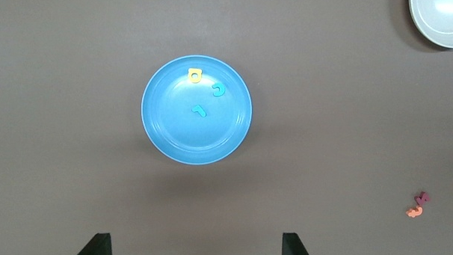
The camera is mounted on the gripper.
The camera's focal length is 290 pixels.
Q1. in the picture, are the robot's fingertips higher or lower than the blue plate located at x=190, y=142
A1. Lower.

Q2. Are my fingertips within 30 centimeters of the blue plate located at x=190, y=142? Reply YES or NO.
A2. NO.

